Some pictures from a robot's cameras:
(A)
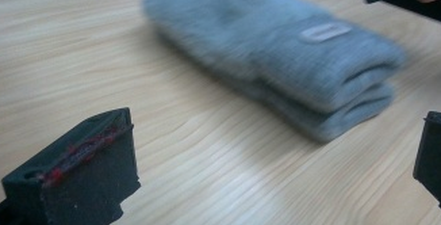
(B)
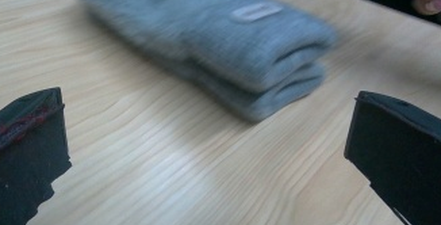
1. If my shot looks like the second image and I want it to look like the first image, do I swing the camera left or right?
left
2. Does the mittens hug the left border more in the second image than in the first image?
yes
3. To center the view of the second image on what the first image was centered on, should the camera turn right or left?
left
